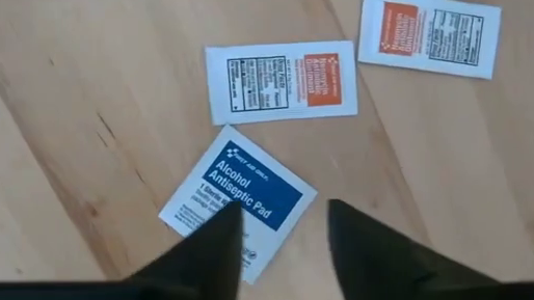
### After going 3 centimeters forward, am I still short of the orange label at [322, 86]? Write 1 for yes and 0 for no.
1

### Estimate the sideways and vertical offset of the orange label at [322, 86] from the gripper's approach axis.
Right 0.7 inches; up 1.4 inches

